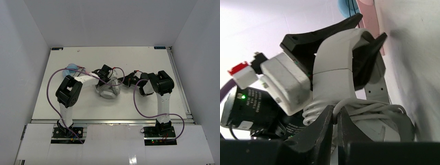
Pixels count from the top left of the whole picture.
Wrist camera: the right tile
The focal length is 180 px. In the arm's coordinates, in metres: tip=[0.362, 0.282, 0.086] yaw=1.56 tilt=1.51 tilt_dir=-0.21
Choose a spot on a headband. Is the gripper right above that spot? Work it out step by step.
Headband: at (334, 64)
Going straight down, the gripper lands at: (428, 90)
Offset right in the picture ≈ -0.014 m
Offset up in the picture ≈ -0.047 m, after correcting for the viewing angle (in raw pixels, the point is above the landing spot)
Picture right, in the arm's axes = (cos(yaw), sin(yaw)) = (cos(1.56), sin(1.56)) = (0.011, 1.000)
Picture up, in the arm's axes = (-sin(yaw), cos(yaw)) = (-1.000, 0.011)
Move = offset right × picture right + offset up × picture up = -0.014 × (0.011, 1.000) + (-0.047) × (-1.000, 0.011) = (0.047, -0.015) m
Goal = tip + move = (0.362, 0.282) + (0.047, -0.015) = (0.409, 0.267) m
Length of the move = √(0.047² + (-0.015)²) = 0.049 m
Lined up (within 0.02 m)? 0.049 ≥ 0.02, so no
